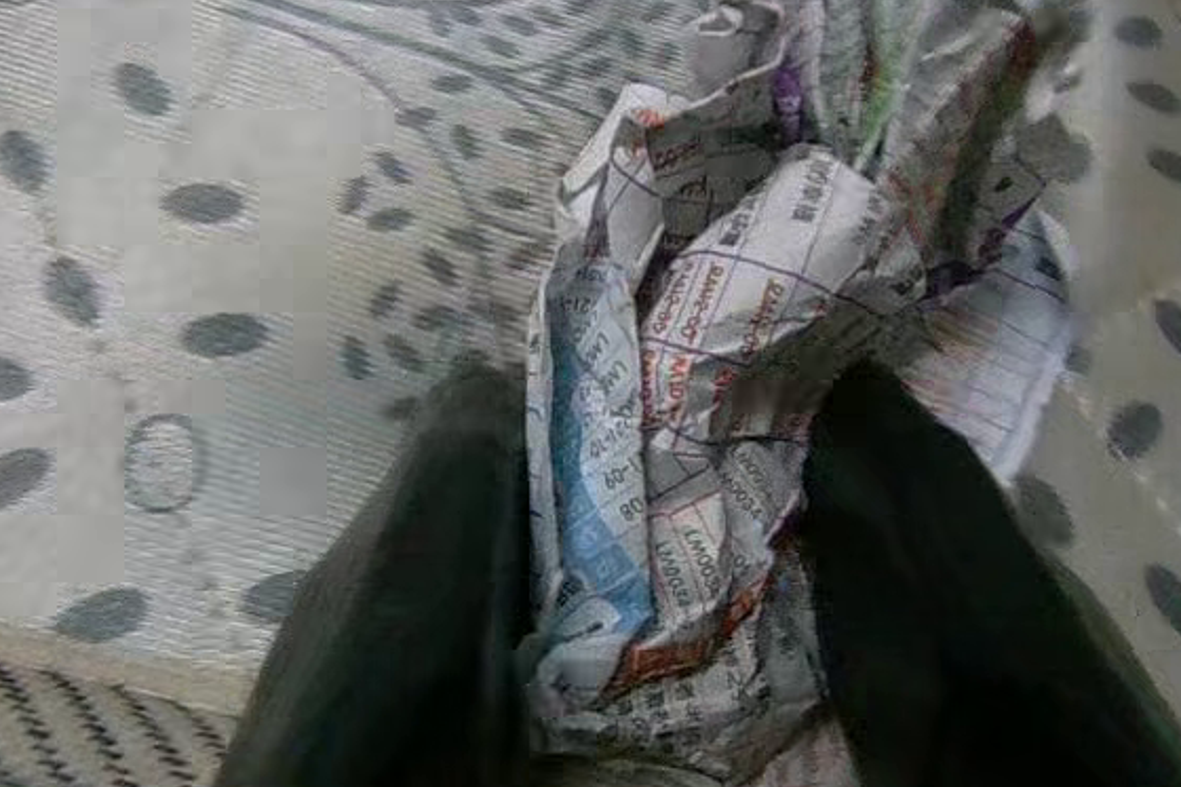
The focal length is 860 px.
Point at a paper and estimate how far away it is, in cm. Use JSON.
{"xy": [781, 228], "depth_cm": 8.3}
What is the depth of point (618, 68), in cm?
10.0
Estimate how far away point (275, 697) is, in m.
0.071
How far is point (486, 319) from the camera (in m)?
0.090
